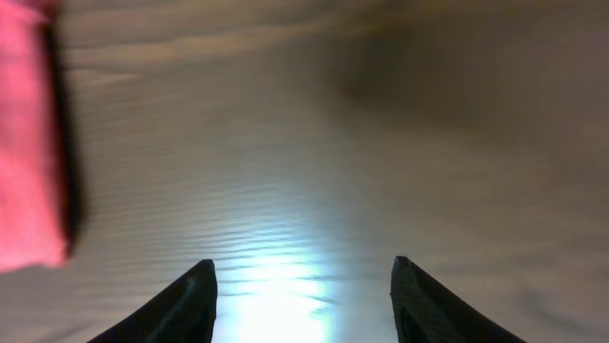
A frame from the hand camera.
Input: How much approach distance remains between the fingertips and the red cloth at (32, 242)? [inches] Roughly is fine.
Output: 5 inches
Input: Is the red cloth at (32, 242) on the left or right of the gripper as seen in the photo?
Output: left
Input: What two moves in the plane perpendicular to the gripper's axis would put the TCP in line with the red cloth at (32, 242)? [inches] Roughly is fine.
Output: left 8 inches and down 3 inches
